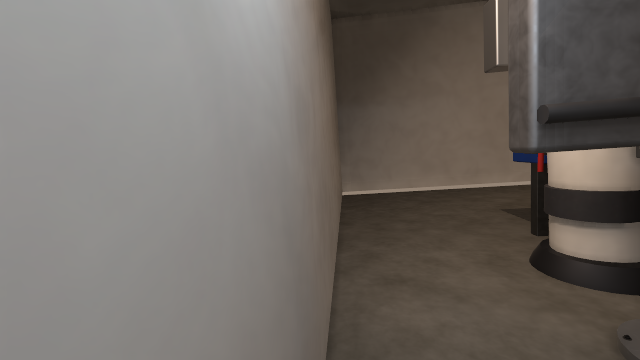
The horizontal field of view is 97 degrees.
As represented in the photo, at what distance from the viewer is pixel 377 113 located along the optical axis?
5484 mm

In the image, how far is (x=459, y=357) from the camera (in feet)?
3.693

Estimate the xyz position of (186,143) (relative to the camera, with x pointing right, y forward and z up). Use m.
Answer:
(-0.117, 0.251, 0.032)

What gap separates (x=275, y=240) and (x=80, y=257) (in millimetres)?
382

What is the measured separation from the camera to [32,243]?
125mm

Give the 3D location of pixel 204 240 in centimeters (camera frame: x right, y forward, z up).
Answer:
(-11.0, 27.1, -5.8)

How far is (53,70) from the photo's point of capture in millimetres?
139

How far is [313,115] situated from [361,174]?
4439mm

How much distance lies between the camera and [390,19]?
17.327 ft

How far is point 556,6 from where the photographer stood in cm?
71.5

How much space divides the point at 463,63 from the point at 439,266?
4646mm

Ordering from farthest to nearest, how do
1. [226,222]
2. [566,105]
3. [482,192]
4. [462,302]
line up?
1. [482,192]
2. [462,302]
3. [566,105]
4. [226,222]

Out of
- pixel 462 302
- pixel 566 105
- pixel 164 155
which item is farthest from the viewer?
pixel 462 302

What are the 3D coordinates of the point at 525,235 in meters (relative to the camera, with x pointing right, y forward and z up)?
(1.765, 2.448, -0.477)

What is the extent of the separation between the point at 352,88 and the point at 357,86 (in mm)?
101

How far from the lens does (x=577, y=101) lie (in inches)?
28.88

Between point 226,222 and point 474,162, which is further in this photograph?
point 474,162

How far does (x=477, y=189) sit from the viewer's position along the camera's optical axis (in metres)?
4.866

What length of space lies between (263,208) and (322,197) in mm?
1010

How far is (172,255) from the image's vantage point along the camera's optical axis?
8.73 inches

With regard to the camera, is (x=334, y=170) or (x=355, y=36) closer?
(x=334, y=170)

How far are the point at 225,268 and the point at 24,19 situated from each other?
25.1cm

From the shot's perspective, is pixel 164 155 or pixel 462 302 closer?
pixel 164 155
